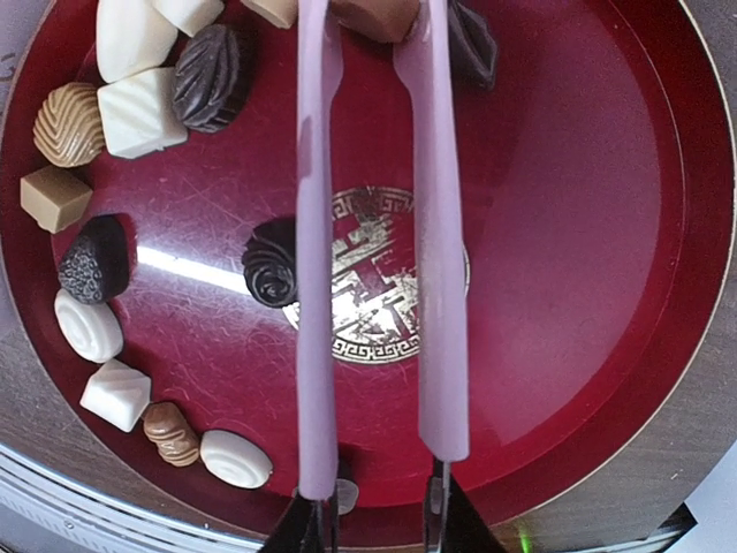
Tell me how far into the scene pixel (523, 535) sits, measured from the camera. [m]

0.232 m

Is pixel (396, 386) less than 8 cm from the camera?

no

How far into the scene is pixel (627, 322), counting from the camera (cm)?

15.7 cm

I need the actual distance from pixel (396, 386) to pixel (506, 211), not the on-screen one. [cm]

8.4 cm

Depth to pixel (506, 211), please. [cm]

13.3 cm

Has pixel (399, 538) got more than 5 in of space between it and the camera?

yes

